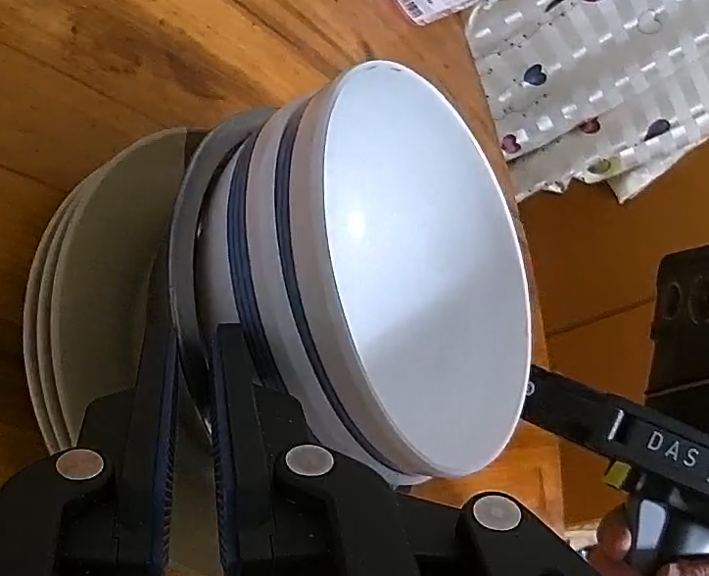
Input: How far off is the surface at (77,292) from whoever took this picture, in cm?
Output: 13.5
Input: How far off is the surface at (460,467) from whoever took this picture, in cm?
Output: 14.4
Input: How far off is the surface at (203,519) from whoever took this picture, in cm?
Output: 14.8
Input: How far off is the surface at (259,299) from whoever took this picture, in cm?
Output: 12.3
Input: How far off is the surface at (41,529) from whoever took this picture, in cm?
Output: 6.4
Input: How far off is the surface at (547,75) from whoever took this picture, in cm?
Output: 110.5
